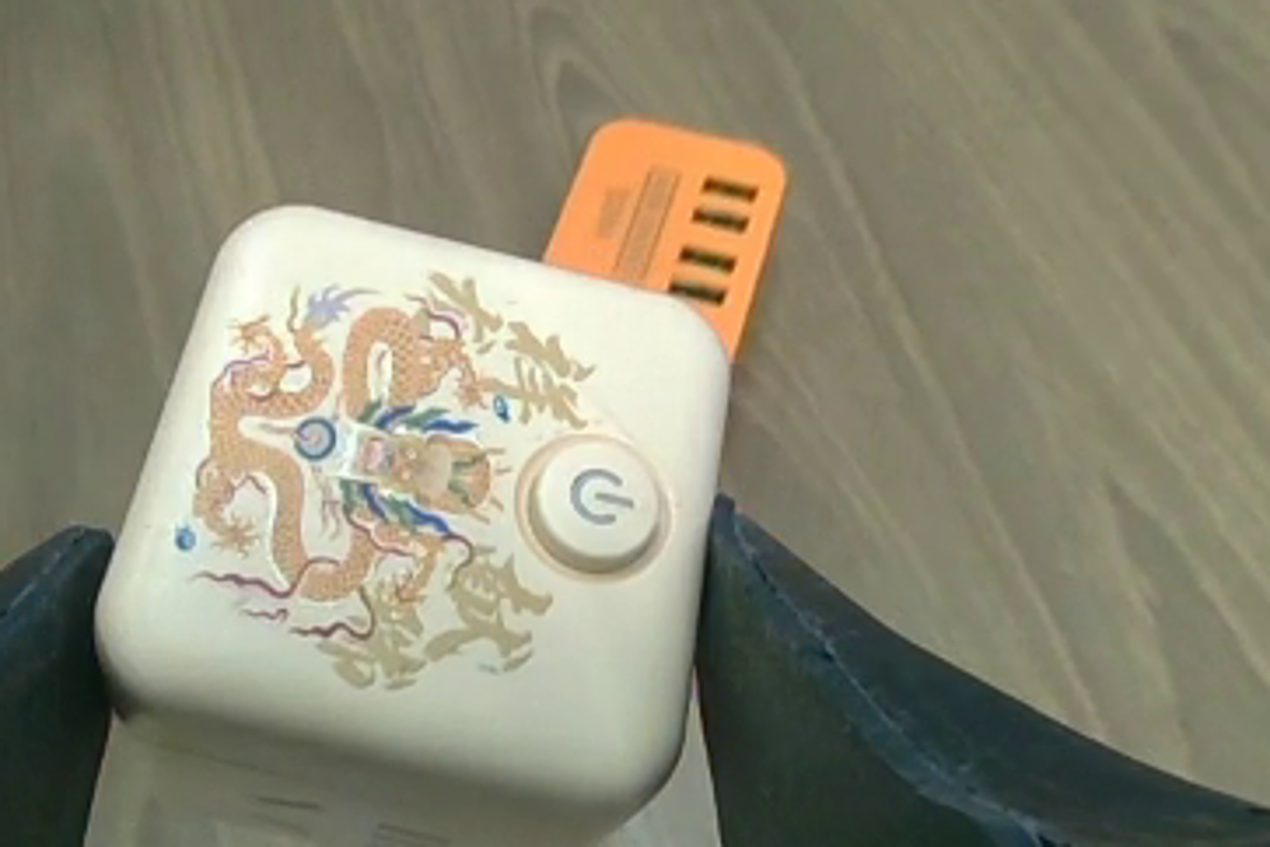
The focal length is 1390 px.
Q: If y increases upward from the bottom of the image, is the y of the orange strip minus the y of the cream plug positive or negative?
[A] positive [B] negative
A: [A]
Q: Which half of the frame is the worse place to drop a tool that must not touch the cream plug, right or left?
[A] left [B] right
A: [A]
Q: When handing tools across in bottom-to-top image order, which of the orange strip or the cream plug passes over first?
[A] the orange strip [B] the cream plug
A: [B]
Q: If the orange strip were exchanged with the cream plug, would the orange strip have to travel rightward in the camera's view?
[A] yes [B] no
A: [B]
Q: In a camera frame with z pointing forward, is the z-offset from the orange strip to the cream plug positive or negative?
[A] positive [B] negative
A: [B]
